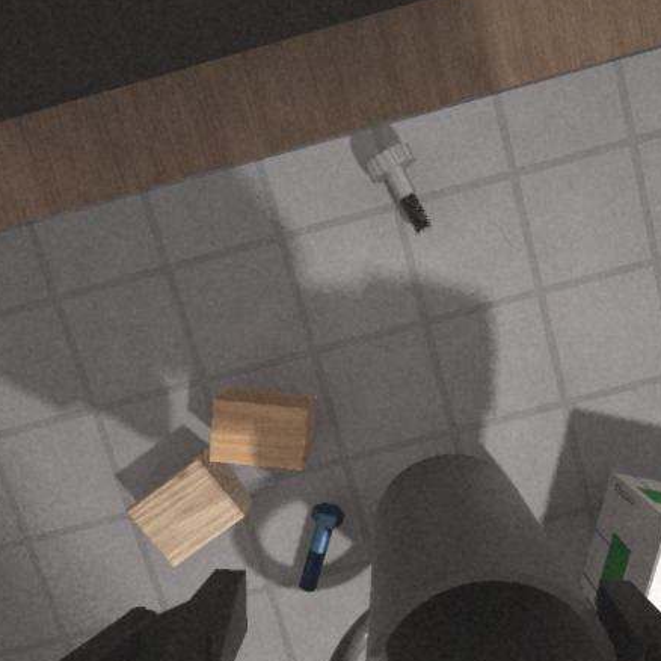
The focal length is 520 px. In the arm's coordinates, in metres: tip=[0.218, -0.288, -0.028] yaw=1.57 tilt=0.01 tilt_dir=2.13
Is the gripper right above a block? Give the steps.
Block: at (263, 427)
Going straight down, the gripper lands at: (412, 512)
Offset right in the image ≈ -0.061 m
Offset up in the image ≈ 0.043 m
Image right, in the arm's axes = (cos(yaw), sin(yaw)) = (cos(1.57), sin(1.57)) = (0.001, 1.000)
Image up, in the arm's axes = (-sin(yaw), cos(yaw)) = (-1.000, 0.001)
Move = offset right × image right + offset up × image up = -0.061 × (0.001, 1.000) + 0.043 × (-1.000, 0.001) = (-0.043, -0.061) m
Goal = tip + move = (0.218, -0.288) + (-0.043, -0.061) = (0.175, -0.349) m
Length of the move = √((-0.043)² + (-0.061)²) = 0.075 m
Lined up (within 0.02 m)? 0.075 ≥ 0.02, so no
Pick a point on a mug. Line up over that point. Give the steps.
Mug: at (471, 624)
Going straight down, the gripper lands at: (412, 512)
Offset right in the image ≈ 0.025 m
Offset up in the image ≈ -0.040 m
Image right, in the arm's axes = (cos(yaw), sin(yaw)) = (cos(1.57), sin(1.57)) = (0.001, 1.000)
Image up, in the arm's axes = (-sin(yaw), cos(yaw)) = (-1.000, 0.001)
Move = offset right × image right + offset up × image up = 0.025 × (0.001, 1.000) + (-0.040) × (-1.000, 0.001) = (0.040, 0.025) m
Goal = tip + move = (0.218, -0.288) + (0.040, 0.025) = (0.258, -0.263) m
Length of the move = √(0.040² + 0.025²) = 0.047 m
Lined up before moving (within 0.02 m)? 0.047 ≥ 0.02, so no
